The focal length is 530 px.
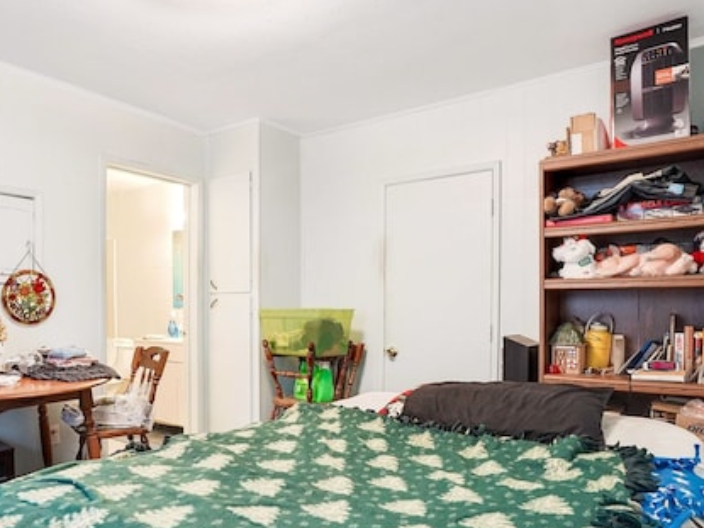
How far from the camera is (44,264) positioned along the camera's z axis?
307 centimetres

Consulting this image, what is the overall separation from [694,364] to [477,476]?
1.76 meters

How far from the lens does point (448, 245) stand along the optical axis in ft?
12.2

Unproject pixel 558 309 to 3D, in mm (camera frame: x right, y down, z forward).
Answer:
(1171, 275, 3226)

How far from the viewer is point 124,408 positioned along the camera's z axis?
300 centimetres

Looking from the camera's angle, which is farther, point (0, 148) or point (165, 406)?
point (165, 406)

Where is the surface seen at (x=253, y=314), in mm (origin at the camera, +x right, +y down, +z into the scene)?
(-739, 382, 3880)

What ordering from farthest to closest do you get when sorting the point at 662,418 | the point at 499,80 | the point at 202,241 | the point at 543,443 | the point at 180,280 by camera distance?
1. the point at 180,280
2. the point at 202,241
3. the point at 499,80
4. the point at 662,418
5. the point at 543,443

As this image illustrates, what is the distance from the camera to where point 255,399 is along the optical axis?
149 inches

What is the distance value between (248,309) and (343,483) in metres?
2.66

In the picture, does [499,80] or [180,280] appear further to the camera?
[180,280]

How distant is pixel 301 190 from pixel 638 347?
259 centimetres

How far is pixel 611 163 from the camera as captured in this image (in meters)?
3.01

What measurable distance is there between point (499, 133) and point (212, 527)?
313 cm

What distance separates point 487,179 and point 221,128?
79.3 inches

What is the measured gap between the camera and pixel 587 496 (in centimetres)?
126

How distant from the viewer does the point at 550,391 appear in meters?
1.94

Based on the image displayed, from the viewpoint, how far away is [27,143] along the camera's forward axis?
3.03 m

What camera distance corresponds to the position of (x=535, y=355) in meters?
2.97

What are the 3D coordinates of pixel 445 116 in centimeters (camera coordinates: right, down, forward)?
(61, -99, 380)

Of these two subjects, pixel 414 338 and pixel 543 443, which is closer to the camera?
pixel 543 443

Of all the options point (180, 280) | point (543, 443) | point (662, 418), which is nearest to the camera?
point (543, 443)

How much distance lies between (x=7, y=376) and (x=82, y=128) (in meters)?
1.68
